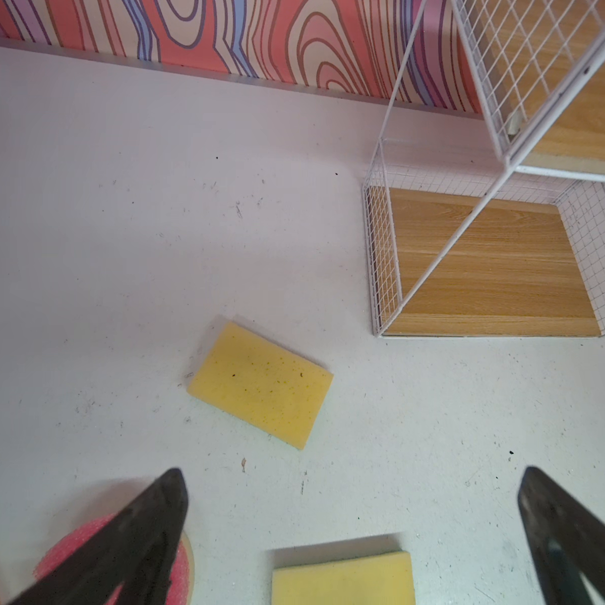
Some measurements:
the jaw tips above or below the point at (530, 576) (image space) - Above
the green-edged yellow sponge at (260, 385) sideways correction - Left 82 mm
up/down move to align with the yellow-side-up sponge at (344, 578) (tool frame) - Down 218 mm
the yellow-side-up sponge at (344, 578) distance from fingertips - 233 mm
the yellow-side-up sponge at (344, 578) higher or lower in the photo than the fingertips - Lower
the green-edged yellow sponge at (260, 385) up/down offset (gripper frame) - Down 119 mm
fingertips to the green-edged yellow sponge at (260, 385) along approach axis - 180 mm
